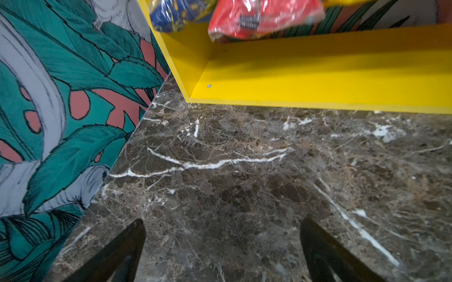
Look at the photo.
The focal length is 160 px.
Operator: Along the line the hand is pointing, how far ahead of the fingertips does the red-ended packet seen at (242, 19) lie? Give it in mm. No need to be exact. Answer in JSON.
Robot: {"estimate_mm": 92}
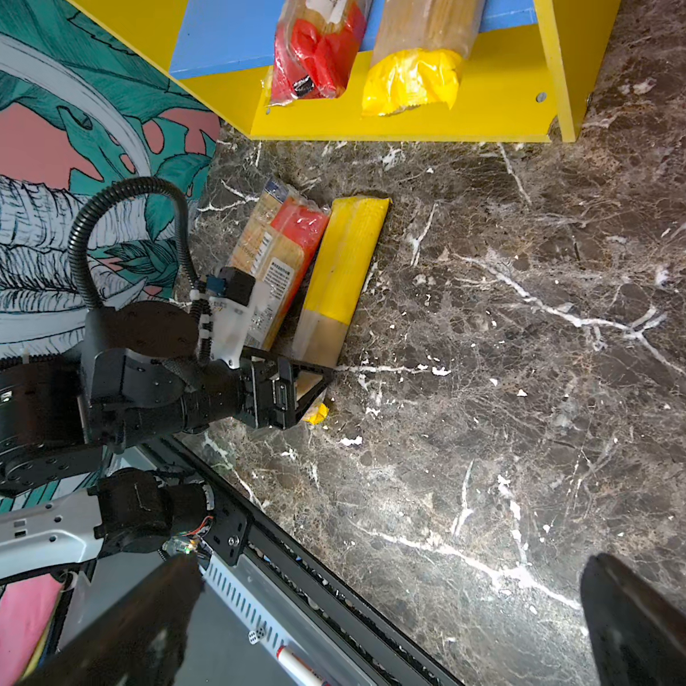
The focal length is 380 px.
Operator: Along the line the hand is pointing, how far ahead of the fingertips does the red-ended packet seen at (322, 27) lie? Give it in mm. No need to be exact. Answer in JSON.
Robot: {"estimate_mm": 320}
